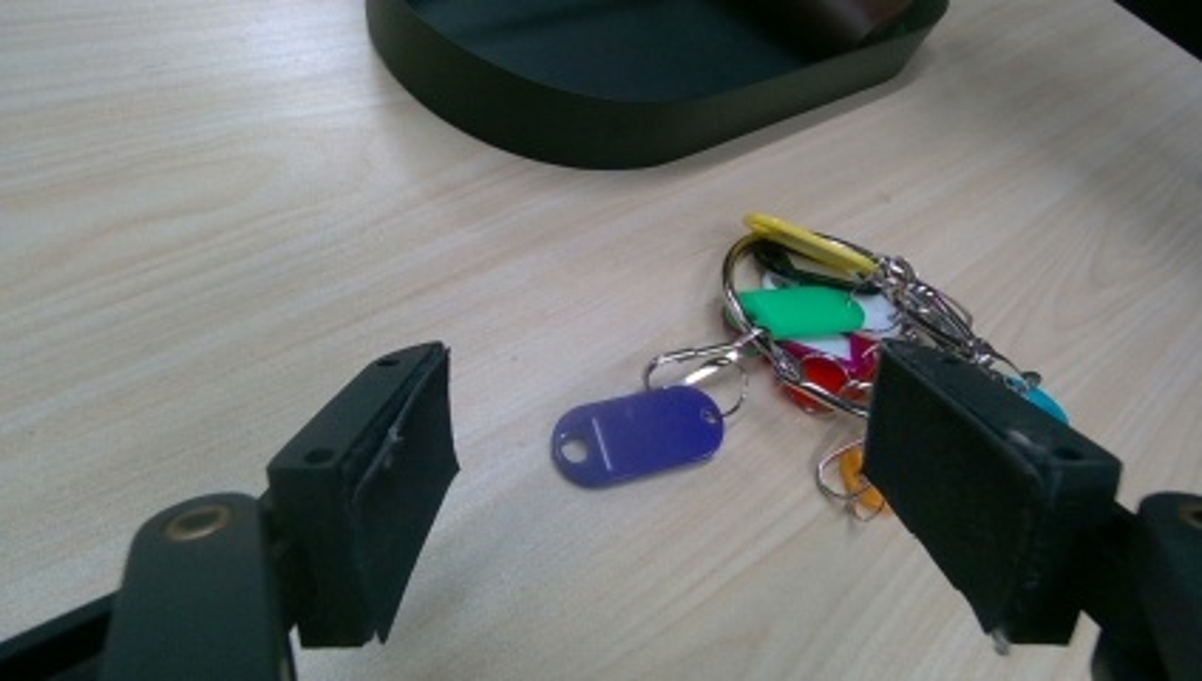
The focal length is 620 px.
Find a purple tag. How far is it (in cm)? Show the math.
Position in the image: (625, 438)
Endpoints: (552, 456), (717, 414)
Size in pixels = sqrt((717 - 552)^2 + (456 - 414)^2) = 170 px
True size: about 4.7 cm
Depth = focal length * true size / size in pixels = 620 * 4.7 / 170 = 17.1 cm
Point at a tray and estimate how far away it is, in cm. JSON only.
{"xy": [576, 63], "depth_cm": 24.0}
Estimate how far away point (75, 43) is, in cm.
18.3
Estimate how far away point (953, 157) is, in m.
0.281
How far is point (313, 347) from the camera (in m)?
0.154
